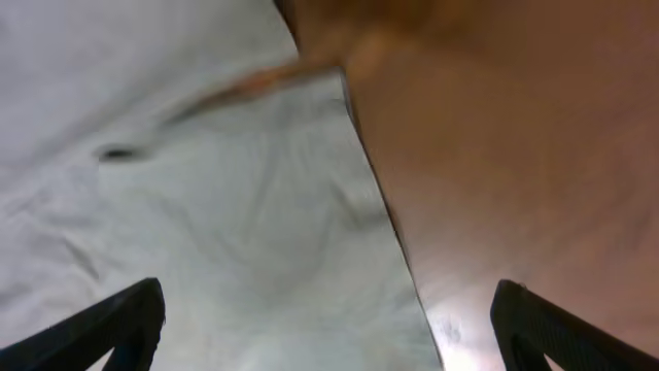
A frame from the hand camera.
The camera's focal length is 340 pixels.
### If the gripper were to line up with the cloth at (241, 215), would it shift left or right?
Left

### Robot, how far forward along the gripper's pointing direction is the cloth at (241, 215) from your fingertips?
5.8 inches

